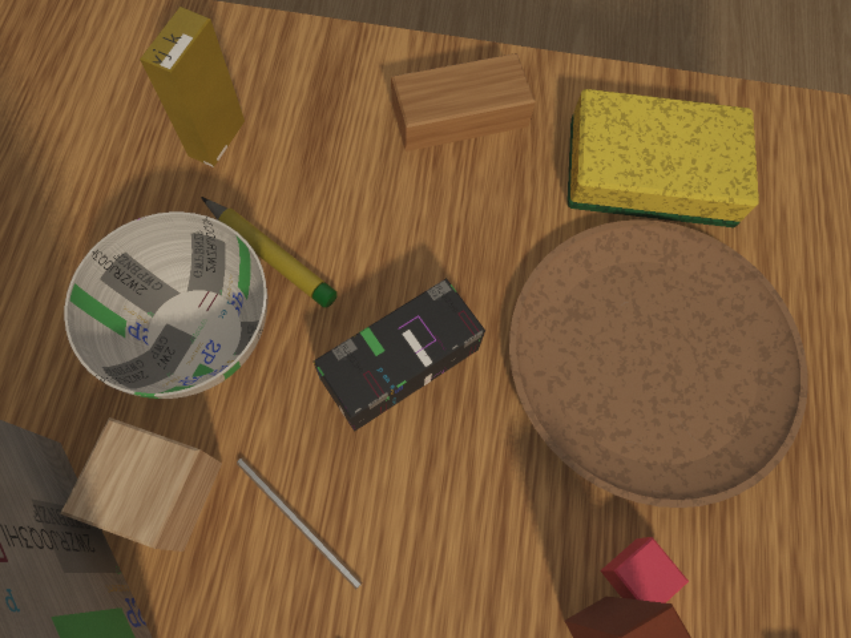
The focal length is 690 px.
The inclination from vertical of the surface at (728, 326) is 90°.
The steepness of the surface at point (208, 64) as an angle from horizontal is 90°.
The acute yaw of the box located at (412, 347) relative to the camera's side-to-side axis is 35°.
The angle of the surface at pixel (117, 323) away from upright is 30°.
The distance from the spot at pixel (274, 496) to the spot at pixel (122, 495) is 6.4 centimetres.
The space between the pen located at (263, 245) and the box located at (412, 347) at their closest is 2.8 centimetres.
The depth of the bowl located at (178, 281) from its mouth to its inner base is 4.3 centimetres.
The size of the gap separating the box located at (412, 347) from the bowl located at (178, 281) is 2.5 centimetres.
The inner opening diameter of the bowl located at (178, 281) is 8.1 centimetres.
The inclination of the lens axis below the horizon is 70°.
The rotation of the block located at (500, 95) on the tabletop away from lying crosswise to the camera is 15°.
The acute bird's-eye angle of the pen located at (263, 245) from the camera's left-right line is 39°.
